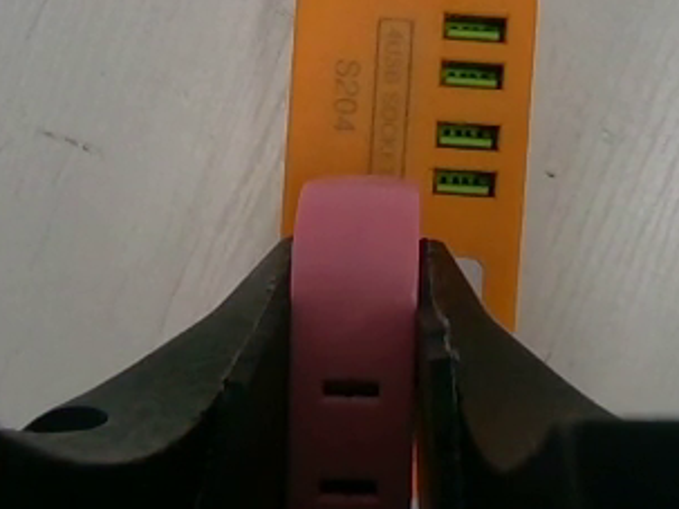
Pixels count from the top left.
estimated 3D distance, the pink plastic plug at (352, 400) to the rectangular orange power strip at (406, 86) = 7.4 centimeters
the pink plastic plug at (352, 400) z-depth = 12.2 centimeters
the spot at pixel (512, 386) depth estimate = 8.6 centimeters
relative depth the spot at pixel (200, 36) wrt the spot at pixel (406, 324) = 8.4 centimeters
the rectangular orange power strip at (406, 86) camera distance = 17.3 centimeters
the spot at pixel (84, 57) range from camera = 20.7 centimeters
